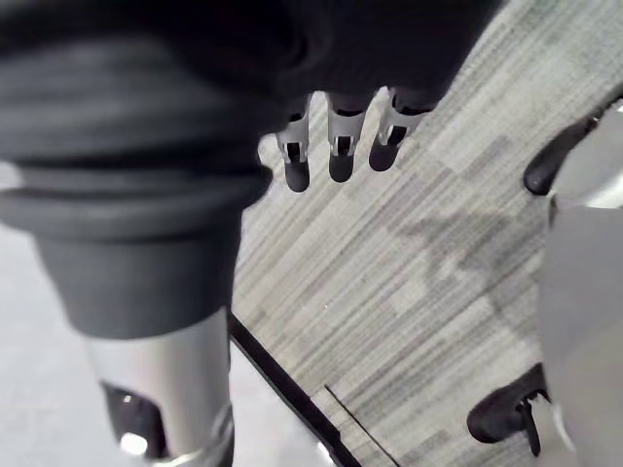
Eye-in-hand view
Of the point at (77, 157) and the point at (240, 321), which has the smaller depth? The point at (77, 157).
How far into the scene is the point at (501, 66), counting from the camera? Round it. Around 50 centimeters.
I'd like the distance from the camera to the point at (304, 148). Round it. Around 16 centimeters.
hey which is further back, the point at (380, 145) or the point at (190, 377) The point at (380, 145).
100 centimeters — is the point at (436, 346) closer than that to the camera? Yes.
